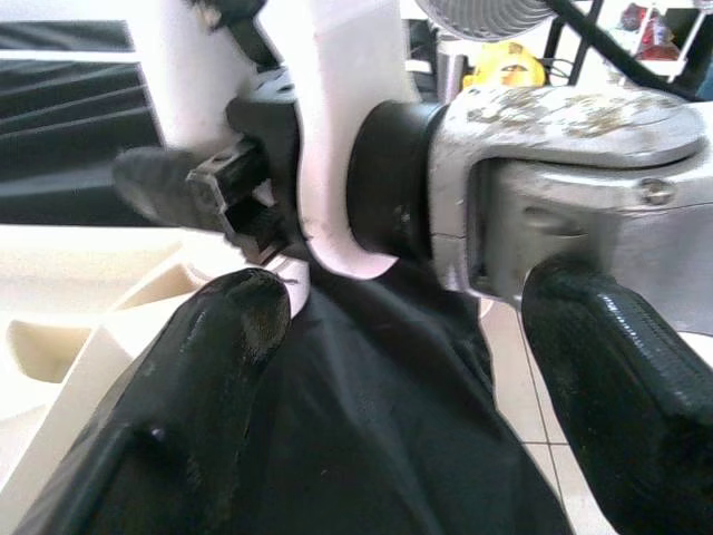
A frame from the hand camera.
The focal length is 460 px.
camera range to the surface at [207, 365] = 6.4 cm
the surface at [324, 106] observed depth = 9.6 cm
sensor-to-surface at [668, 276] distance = 9.2 cm
